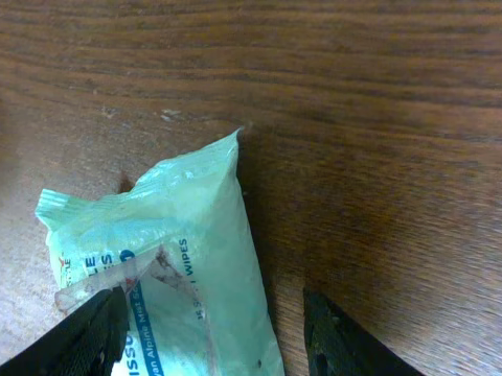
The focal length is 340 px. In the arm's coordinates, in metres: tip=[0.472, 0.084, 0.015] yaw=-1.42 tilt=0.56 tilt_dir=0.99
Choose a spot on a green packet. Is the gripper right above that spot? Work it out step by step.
Green packet: pixel (202, 334)
Where the gripper would land: (206, 311)
Gap right in the picture ~ 0.002 m
Gap up in the picture ~ -0.003 m
Picture right, in the arm's axes = (cos(yaw), sin(yaw)) = (cos(-1.42), sin(-1.42)) = (0.150, -0.989)
Picture up, in the arm's axes = (-sin(yaw), cos(yaw)) = (0.989, 0.150)
Move = gap right * picture right + gap up * picture up = 0.002 * (0.150, -0.989) + (-0.003) * (0.989, 0.150) = (-0.003, -0.002) m
Target = tip + move = (0.472, 0.084) + (-0.003, -0.002) = (0.469, 0.082) m
Length of the move = sqrt((-0.003)**2 + (-0.002)**2) = 0.004 m
Lined up (within 0.02 m)? 0.004 < 0.02, so yes
